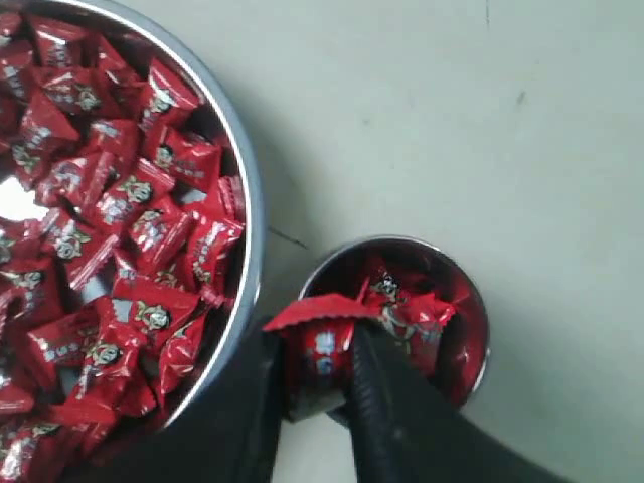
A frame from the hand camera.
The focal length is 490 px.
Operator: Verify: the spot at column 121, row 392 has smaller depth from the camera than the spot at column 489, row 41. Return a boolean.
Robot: True
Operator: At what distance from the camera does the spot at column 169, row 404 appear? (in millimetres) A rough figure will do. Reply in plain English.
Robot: It's roughly 206 millimetres from the lens.
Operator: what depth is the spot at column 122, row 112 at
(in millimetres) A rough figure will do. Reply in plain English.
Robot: The spot at column 122, row 112 sits about 239 millimetres away.
